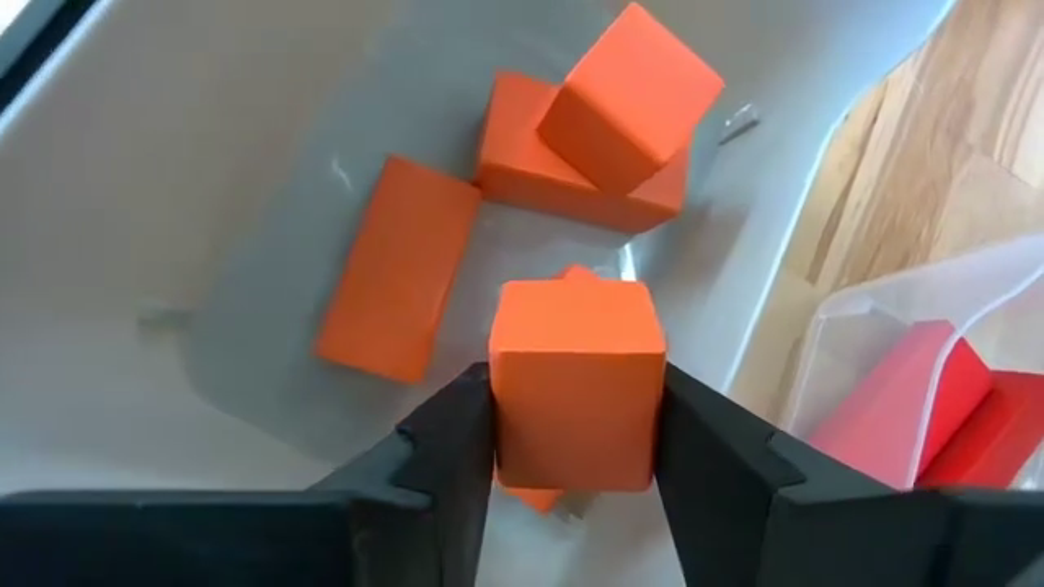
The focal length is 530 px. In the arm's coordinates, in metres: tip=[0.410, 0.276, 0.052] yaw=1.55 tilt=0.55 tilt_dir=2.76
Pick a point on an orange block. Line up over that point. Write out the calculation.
Orange block: at (576, 398)
Spot straight below the gripper: (574, 390)
Gap right in the picture ≈ -0.006 m
Gap up in the picture ≈ -0.001 m
Picture right, in the arm's axes = (cos(yaw), sin(yaw)) = (cos(1.55), sin(1.55)) = (0.021, 1.000)
Picture up, in the arm's axes = (-sin(yaw), cos(yaw)) = (-1.000, 0.021)
Move = gap right × picture right + gap up × picture up = -0.006 × (0.021, 1.000) + (-0.001) × (-1.000, 0.021) = (0.001, -0.006) m
Target = tip + move = (0.410, 0.276) + (0.001, -0.006) = (0.411, 0.270) m
Distance to move = √(0.001² + (-0.006)²) = 0.006 m
Already lined up (within 0.02 m)? 0.006 < 0.02, so yes
